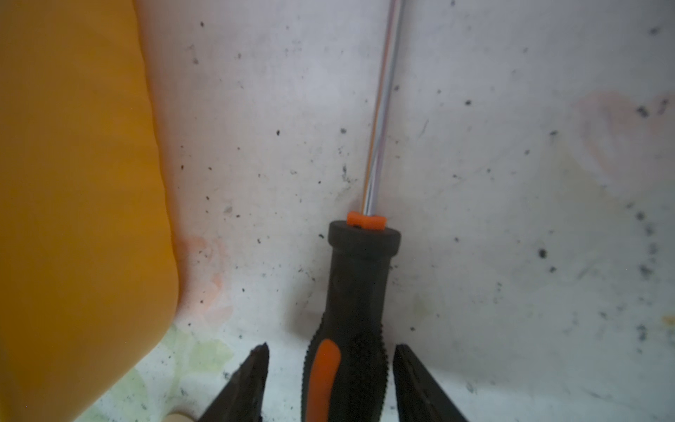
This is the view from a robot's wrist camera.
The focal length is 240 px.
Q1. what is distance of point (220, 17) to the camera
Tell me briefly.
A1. The distance between the lens and point (220, 17) is 9.0cm.

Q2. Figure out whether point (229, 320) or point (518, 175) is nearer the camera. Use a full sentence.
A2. Between point (518, 175) and point (229, 320), the one that comes first in depth is point (518, 175).

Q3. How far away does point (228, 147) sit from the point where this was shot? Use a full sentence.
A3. Seen from the camera, point (228, 147) lies at a depth of 9.9cm.

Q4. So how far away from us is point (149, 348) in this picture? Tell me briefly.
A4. In this image, the depth of point (149, 348) is roughly 9.9cm.

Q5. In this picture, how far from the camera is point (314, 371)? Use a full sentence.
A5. The distance from the camera to point (314, 371) comes out to 8.2cm.

